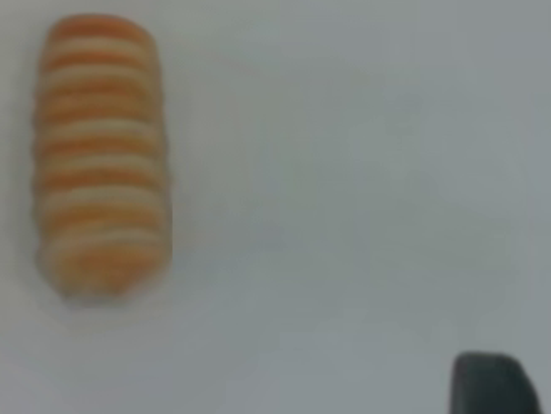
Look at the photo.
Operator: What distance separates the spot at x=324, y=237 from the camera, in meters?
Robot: Approx. 0.516 meters
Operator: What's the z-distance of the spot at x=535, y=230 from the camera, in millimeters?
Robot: Approx. 545 millimeters
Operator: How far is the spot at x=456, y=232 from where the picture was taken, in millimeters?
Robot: Approx. 534 millimeters
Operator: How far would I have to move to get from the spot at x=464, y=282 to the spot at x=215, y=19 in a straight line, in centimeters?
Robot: Approx. 19.7 centimeters
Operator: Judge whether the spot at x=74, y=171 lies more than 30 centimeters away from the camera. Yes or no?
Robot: Yes
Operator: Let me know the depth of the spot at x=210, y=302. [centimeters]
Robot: Approx. 48.7 centimeters
